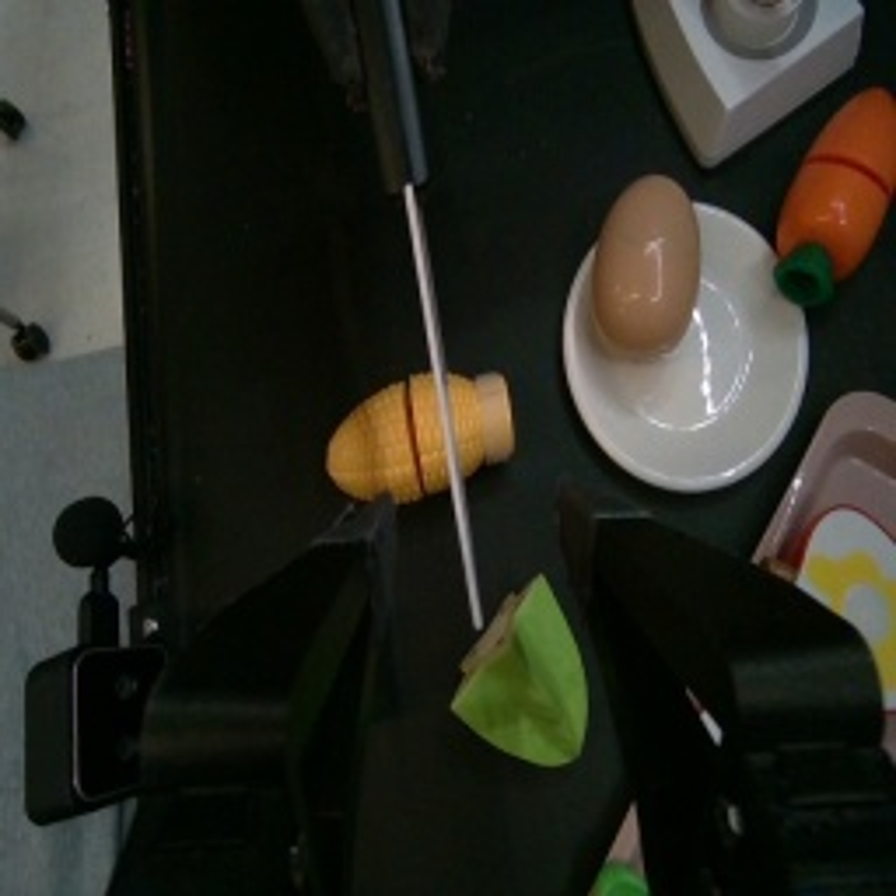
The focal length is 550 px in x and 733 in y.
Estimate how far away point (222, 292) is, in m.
0.298
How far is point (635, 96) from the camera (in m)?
0.277
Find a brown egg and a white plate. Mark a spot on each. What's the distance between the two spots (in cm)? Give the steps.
Brown egg: pixel (638, 260), depth ≈ 21.6 cm
White plate: pixel (719, 386), depth ≈ 23.7 cm
Offset across the image ≈ 5.5 cm
Depth offset = 23.7 - 21.6 = 2.1 cm
Total distance = sqrt(offset across the image^2 + depth offset^2) = sqrt(5.5^2 + 2.1^2) = 5.9 cm
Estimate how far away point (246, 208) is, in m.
0.306
